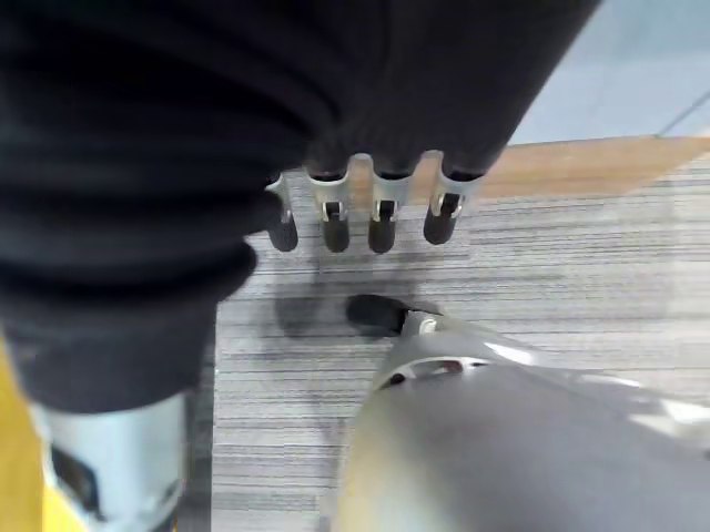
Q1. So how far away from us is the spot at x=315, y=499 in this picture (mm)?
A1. 591 millimetres.

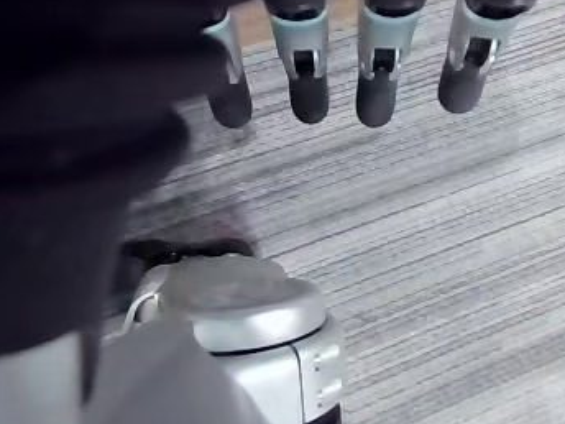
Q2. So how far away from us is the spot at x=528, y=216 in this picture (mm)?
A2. 568 millimetres.

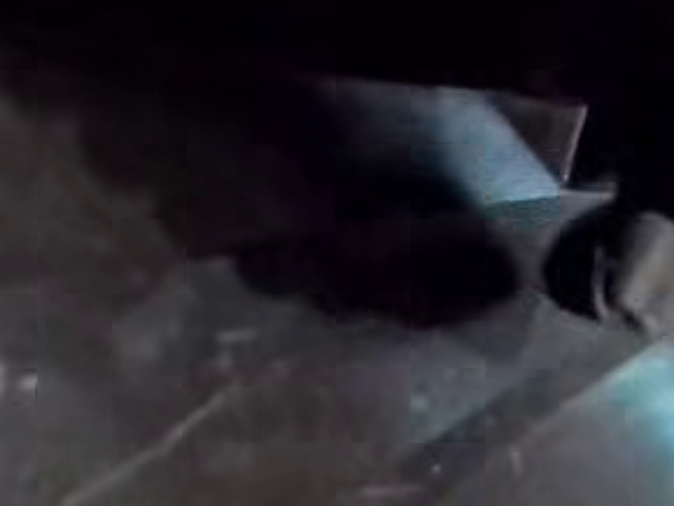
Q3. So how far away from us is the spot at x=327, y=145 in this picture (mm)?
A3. 86 millimetres.

